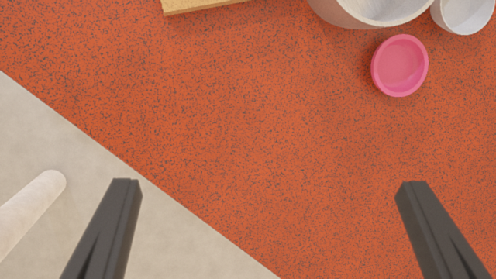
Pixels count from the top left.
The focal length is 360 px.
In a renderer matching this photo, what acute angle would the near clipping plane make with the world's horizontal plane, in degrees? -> 17 deg
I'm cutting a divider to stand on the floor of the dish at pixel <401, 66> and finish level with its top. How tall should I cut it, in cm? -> 1.3 centimeters
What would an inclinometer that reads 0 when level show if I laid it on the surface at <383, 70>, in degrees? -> 0 deg
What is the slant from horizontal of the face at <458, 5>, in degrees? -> 0 deg
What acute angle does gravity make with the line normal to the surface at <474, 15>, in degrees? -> 67 deg
